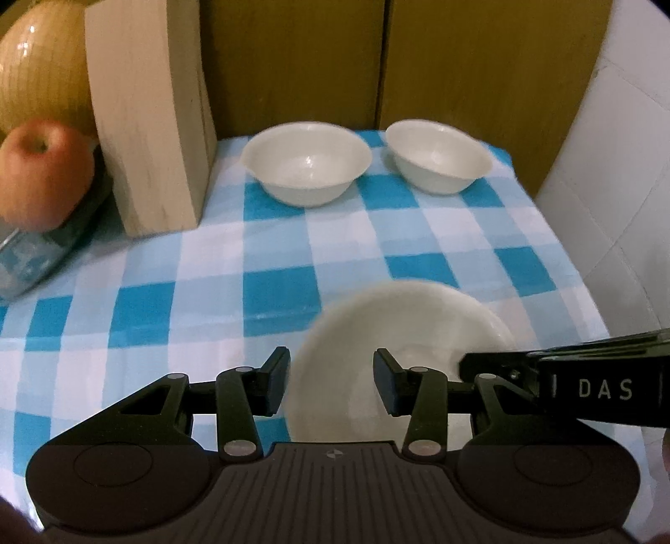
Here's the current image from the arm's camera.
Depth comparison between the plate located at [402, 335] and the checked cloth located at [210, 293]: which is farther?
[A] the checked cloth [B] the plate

A

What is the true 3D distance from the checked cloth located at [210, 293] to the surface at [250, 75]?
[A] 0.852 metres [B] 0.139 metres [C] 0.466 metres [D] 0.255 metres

D

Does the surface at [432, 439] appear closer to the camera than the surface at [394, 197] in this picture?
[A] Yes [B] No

A

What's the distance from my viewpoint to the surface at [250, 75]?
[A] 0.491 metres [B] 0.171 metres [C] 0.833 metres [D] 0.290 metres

D

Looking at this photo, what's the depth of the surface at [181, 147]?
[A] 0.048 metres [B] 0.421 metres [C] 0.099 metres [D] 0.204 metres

D

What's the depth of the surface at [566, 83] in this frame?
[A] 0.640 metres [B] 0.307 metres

B

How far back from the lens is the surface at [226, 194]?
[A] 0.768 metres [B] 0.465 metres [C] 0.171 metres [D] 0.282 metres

D

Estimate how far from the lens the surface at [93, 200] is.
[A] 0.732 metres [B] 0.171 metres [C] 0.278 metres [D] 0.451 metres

B

